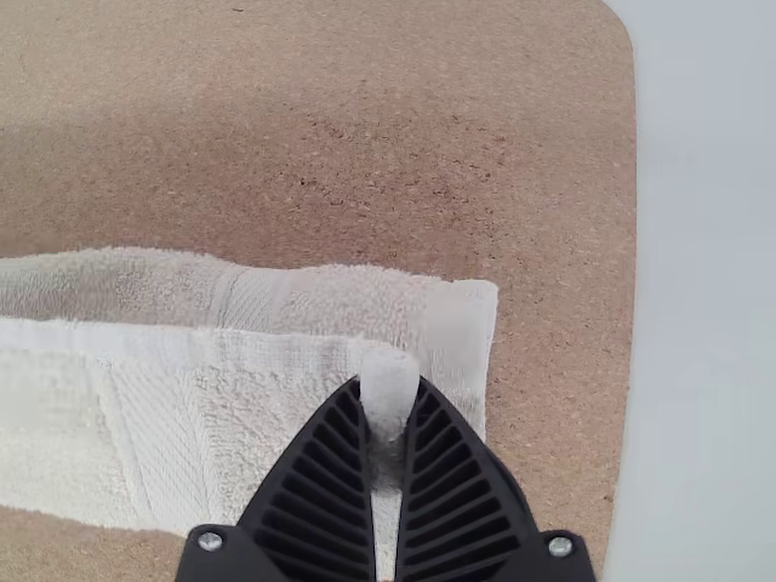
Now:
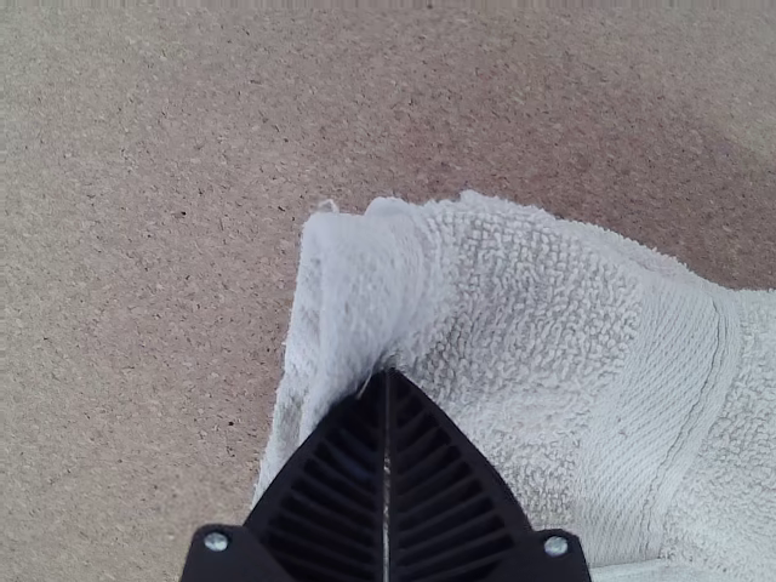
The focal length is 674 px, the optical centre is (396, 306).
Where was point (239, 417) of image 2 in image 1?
out of view
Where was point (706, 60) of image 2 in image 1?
[166, 82]
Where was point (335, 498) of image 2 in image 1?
on the gripper
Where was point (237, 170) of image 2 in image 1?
out of view
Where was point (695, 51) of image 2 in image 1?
[157, 80]
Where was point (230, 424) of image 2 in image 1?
out of view
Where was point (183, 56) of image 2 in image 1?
out of view
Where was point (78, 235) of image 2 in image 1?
out of view
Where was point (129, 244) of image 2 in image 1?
out of view
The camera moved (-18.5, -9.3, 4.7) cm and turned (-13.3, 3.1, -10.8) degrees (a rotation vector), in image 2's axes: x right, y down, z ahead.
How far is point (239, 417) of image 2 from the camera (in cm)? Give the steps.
In image 1: out of view, so can't triangulate
Depth by eye ≈ 15.9 cm
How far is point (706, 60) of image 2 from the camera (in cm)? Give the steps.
In image 1: (166, 82)
Lens distortion: too large to triangulate
Depth by eye ≈ 17.5 cm
